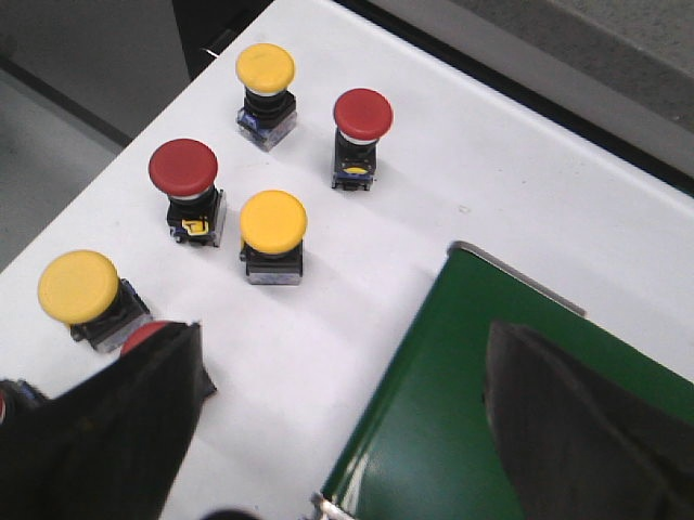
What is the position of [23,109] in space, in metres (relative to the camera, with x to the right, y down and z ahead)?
(-0.734, -0.285, 1.212)

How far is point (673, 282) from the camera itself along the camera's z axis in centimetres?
39.0

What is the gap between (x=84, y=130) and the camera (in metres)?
1.211

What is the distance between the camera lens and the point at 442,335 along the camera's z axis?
28.5cm

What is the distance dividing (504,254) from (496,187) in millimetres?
54

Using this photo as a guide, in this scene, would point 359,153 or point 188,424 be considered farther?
point 359,153

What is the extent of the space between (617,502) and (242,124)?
14.02 inches

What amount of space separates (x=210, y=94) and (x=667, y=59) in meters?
0.321

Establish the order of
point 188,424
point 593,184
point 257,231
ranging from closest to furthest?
1. point 188,424
2. point 257,231
3. point 593,184

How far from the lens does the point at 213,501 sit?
30.3 centimetres

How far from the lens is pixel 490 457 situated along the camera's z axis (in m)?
0.263

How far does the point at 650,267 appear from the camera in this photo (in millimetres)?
393

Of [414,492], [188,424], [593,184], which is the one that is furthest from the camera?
[593,184]

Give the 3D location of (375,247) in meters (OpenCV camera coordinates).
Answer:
(0.020, 0.008, 0.377)

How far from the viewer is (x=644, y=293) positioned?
15.12 inches

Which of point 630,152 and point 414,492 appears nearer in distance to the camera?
point 414,492

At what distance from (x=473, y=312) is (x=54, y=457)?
0.250m

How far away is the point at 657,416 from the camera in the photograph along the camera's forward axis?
0.248 ft

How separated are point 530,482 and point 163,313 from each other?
291 millimetres

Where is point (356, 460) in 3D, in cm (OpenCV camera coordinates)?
(0.4, 10.8, 25.7)

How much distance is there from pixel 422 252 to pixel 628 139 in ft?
0.643

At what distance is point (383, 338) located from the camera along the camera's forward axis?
0.351 metres

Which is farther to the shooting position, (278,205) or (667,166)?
(667,166)
